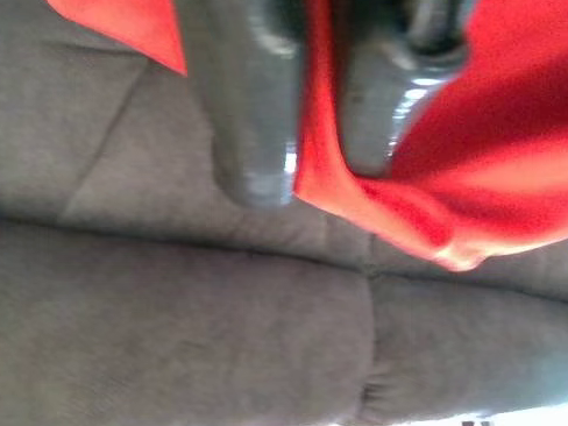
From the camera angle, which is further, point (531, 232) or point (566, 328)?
point (566, 328)

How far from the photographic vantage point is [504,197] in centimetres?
9.8

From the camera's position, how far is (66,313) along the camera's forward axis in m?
0.405

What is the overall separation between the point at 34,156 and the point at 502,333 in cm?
76.8

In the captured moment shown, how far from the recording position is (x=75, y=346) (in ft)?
1.325

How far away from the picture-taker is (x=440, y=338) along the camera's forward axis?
71.3 cm

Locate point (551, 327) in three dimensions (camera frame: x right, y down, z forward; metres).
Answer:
(0.516, 0.222, 0.890)

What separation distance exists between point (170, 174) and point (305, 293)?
22.2 cm

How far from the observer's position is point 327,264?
0.642 metres

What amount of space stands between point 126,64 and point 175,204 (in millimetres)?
151

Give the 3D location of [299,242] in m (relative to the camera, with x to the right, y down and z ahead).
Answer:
(0.021, 0.039, 0.607)

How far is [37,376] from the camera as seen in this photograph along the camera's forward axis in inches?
15.25

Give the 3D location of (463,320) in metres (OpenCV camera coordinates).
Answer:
(0.293, 0.176, 0.754)

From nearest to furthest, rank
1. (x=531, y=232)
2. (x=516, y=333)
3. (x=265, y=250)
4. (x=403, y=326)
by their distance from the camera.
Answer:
(x=531, y=232), (x=265, y=250), (x=403, y=326), (x=516, y=333)

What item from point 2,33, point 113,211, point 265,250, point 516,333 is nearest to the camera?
point 2,33

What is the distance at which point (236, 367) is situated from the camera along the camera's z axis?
1.636ft

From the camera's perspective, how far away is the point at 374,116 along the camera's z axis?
0.065 metres

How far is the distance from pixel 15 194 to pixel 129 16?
1.283 ft

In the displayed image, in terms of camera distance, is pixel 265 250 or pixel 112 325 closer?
pixel 112 325

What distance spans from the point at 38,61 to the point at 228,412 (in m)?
0.402

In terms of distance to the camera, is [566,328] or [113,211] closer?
[113,211]

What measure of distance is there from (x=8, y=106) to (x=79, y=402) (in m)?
0.267

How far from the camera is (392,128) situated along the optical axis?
0.066 meters
